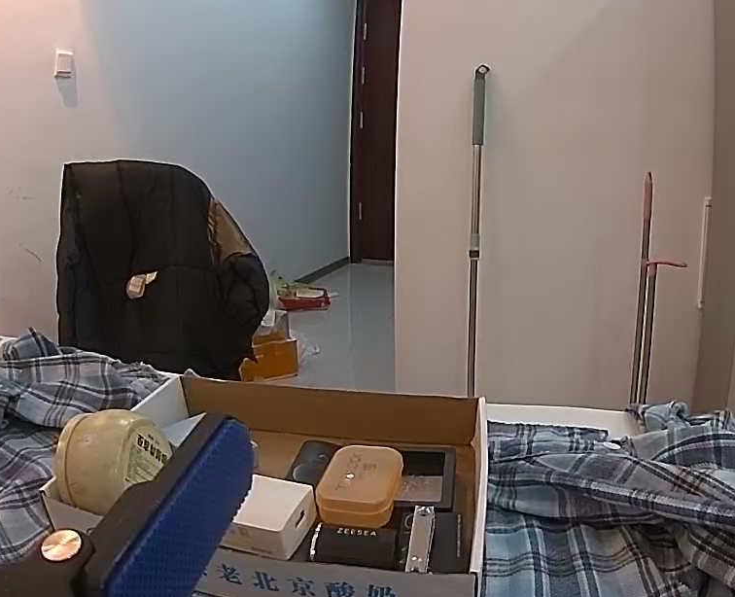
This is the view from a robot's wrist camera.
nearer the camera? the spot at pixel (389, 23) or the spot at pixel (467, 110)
It's the spot at pixel (467, 110).
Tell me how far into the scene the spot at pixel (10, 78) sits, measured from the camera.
Roughly 5.6 feet.
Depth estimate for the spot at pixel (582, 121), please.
About 5.1 feet.
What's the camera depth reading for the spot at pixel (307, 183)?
13.2 feet from the camera.
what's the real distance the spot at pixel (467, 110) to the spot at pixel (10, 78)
My estimate is 5.1 feet.
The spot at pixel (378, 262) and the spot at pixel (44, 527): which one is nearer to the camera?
The spot at pixel (44, 527) sits closer.
